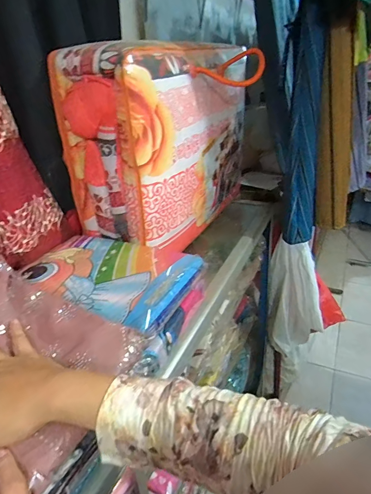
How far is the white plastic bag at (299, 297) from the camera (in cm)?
112.9
